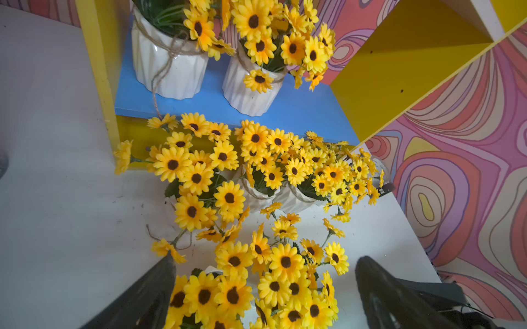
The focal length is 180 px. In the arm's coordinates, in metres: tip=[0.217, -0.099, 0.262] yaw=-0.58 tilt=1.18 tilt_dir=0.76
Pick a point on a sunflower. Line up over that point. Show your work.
Sunflower: at (286, 264)
Going straight down, the gripper lands at: (212, 285)
Offset right in the picture ≈ 0.079 m
Offset up in the picture ≈ 0.021 m
Picture right, in the arm's axes = (cos(yaw), sin(yaw)) = (cos(-0.58), sin(-0.58)) = (0.836, -0.548)
Picture up, in the arm's axes = (-sin(yaw), cos(yaw)) = (0.548, 0.836)
Move = offset right × picture right + offset up × picture up = 0.079 × (0.836, -0.548) + 0.021 × (0.548, 0.836) = (0.078, -0.026) m
Target = tip + move = (0.217, -0.099) + (0.078, -0.026) = (0.295, -0.125) m
Distance to move = √(0.078² + (-0.026)²) = 0.082 m
Lined up before moving (within 0.02 m)? 0.082 ≥ 0.02, so no
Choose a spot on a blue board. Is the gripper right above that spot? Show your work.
Blue board: at (300, 111)
Going straight down, the gripper lands at: (212, 285)
Offset right in the picture ≈ 0.144 m
Offset up in the picture ≈ 0.309 m
Picture right, in the arm's axes = (cos(yaw), sin(yaw)) = (cos(-0.58), sin(-0.58)) = (0.836, -0.548)
Picture up, in the arm's axes = (-sin(yaw), cos(yaw)) = (0.548, 0.836)
Move = offset right × picture right + offset up × picture up = 0.144 × (0.836, -0.548) + 0.309 × (0.548, 0.836) = (0.290, 0.179) m
Target = tip + move = (0.217, -0.099) + (0.290, 0.179) = (0.507, 0.080) m
Distance to move = √(0.290² + 0.179²) = 0.341 m
Lined up (within 0.02 m)? 0.341 ≥ 0.02, so no
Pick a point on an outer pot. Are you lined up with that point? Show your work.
Outer pot: at (180, 85)
Going straight down, the gripper lands at: (212, 285)
Offset right in the picture ≈ -0.084 m
Offset up in the picture ≈ 0.208 m
Picture right, in the arm's axes = (cos(yaw), sin(yaw)) = (cos(-0.58), sin(-0.58)) = (0.836, -0.548)
Picture up, in the arm's axes = (-sin(yaw), cos(yaw)) = (0.548, 0.836)
Move = offset right × picture right + offset up × picture up = -0.084 × (0.836, -0.548) + 0.208 × (0.548, 0.836) = (0.044, 0.220) m
Target = tip + move = (0.217, -0.099) + (0.044, 0.220) = (0.261, 0.121) m
Distance to move = √(0.044² + 0.220²) = 0.224 m
Lined up (within 0.02 m)? 0.224 ≥ 0.02, so no
